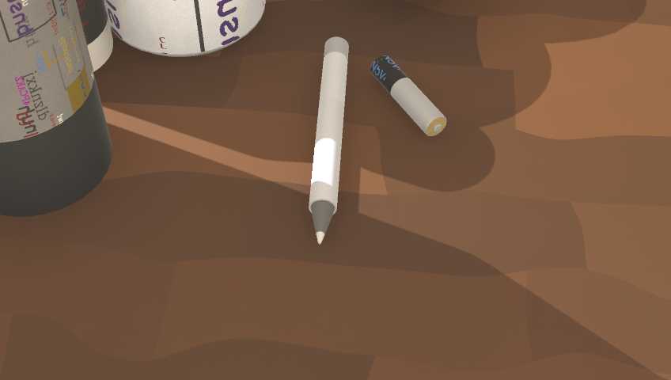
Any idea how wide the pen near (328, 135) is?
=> 10 mm
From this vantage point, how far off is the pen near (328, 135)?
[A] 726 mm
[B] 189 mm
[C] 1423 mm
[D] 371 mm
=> D
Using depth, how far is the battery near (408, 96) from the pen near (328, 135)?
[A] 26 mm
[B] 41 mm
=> B
